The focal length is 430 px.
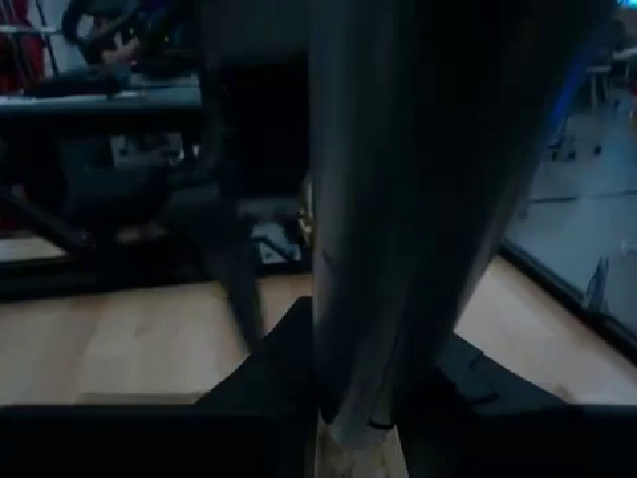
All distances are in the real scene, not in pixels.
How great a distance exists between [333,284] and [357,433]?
0.04 metres

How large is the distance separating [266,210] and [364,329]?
15.2 cm

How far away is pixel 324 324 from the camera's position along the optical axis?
6.6 centimetres

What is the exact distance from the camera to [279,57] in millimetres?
157

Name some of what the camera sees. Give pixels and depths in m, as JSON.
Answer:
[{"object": "tape strip", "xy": [356, 397], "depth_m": 0.072}]

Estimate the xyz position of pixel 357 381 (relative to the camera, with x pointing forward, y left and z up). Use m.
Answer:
(0.069, -0.006, -0.023)

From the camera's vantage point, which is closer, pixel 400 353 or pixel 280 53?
pixel 400 353

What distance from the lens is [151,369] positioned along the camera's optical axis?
1.323 ft

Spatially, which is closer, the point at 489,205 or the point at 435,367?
the point at 489,205

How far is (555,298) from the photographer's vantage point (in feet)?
1.68

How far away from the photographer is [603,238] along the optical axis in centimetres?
249.8

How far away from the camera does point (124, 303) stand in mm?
499

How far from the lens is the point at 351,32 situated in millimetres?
38

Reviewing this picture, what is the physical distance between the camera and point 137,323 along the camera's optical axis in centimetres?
46.6

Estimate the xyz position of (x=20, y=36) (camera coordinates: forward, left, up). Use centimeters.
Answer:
(182.1, 128.2, 87.0)

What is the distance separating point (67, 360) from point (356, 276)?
44.8cm

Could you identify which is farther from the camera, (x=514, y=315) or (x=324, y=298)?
(x=514, y=315)

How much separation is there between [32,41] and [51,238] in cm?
195.6
